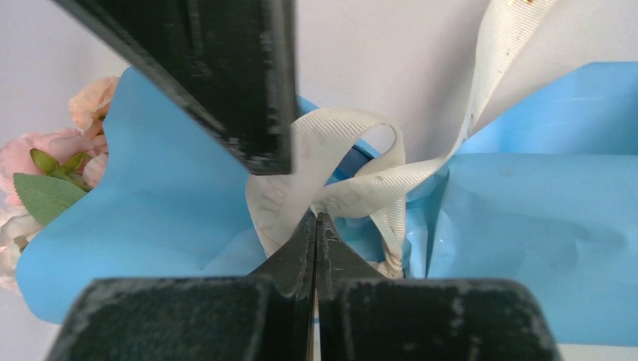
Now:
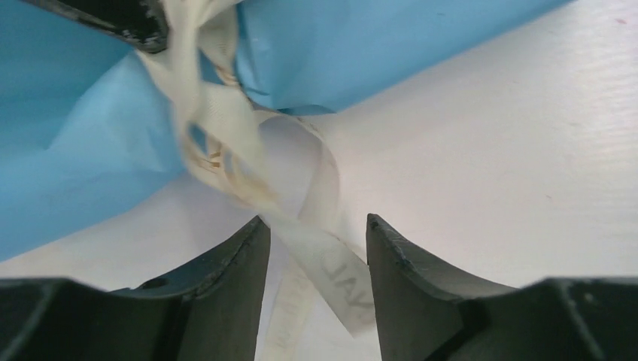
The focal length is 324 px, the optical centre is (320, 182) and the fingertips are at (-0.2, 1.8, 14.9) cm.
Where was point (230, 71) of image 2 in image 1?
[399, 257]
